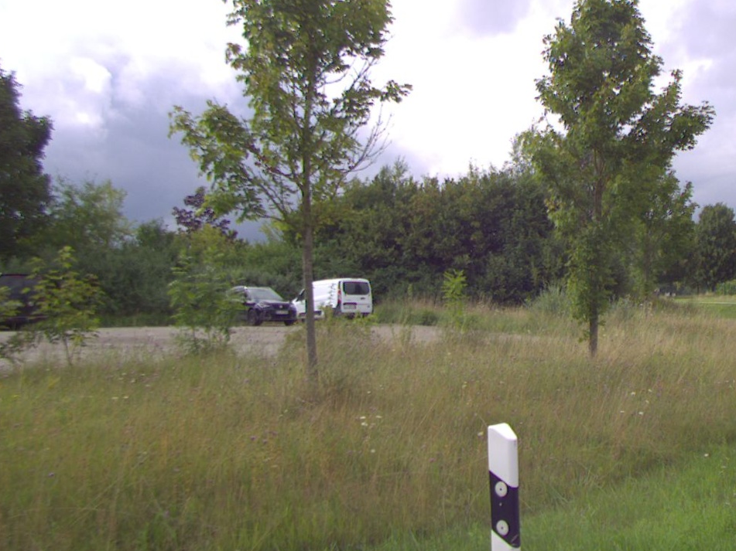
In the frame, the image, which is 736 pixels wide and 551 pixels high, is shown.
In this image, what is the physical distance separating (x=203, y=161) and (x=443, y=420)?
13.4 feet

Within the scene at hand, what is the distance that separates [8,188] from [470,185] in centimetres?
2039

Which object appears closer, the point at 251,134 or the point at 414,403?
the point at 414,403

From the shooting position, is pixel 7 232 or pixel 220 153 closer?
pixel 220 153

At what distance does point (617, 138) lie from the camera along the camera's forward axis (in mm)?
12372

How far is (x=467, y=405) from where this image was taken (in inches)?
366

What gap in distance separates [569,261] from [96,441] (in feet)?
28.5

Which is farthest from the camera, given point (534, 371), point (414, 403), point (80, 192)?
point (80, 192)

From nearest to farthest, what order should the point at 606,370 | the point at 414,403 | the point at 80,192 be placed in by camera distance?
the point at 414,403 < the point at 606,370 < the point at 80,192

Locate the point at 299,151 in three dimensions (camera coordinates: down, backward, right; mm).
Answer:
(-1426, -9497, -778)

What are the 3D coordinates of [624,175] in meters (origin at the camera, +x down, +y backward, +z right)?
(-1.60, -12.29, 4.26)

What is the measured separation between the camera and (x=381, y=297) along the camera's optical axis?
1505 inches

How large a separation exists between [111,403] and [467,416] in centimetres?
447

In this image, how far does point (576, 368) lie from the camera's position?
42.2 feet

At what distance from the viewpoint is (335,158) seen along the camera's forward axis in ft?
36.0

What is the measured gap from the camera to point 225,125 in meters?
10.5

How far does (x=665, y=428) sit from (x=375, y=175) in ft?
115

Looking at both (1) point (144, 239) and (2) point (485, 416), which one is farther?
(1) point (144, 239)

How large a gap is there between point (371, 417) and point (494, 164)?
3261 cm

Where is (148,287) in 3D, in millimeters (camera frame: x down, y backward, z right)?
(523, -33267, -8749)

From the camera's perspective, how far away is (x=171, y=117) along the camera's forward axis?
9.41 metres

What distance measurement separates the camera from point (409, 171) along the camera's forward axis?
40.7 metres

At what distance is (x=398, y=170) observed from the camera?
47.3m
